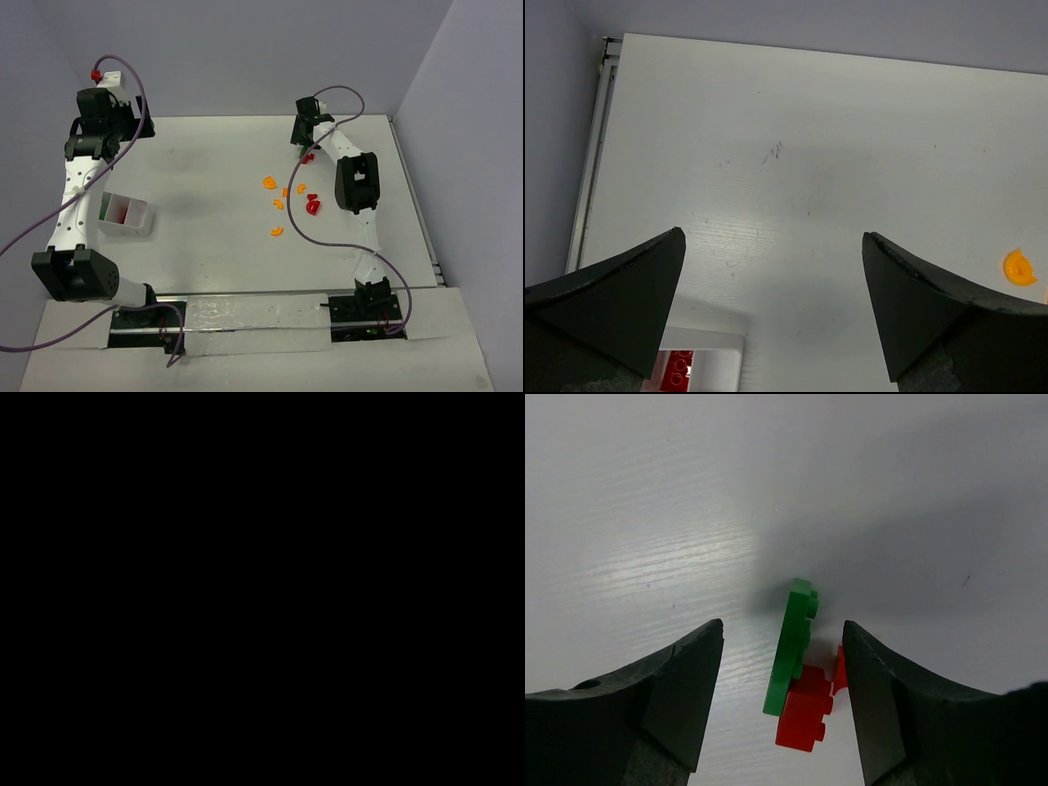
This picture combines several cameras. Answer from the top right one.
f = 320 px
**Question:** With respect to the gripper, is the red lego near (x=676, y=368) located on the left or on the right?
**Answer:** left

